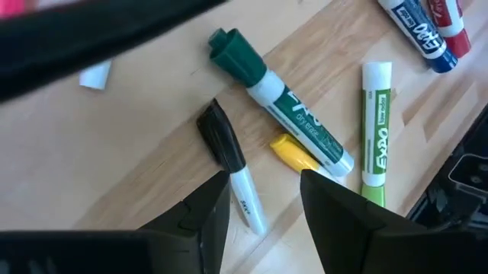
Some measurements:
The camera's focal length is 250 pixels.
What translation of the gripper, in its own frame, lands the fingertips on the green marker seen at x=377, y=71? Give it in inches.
right by 3.0 inches, up by 1.7 inches, forward by 2.8 inches
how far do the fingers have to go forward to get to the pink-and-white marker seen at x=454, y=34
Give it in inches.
approx. 5.1 inches
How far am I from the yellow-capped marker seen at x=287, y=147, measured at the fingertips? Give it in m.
approx. 0.037 meters
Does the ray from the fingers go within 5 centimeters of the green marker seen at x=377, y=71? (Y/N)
N
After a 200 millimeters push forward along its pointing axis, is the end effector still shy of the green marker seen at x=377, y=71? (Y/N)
N
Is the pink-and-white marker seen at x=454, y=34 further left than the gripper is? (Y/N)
N
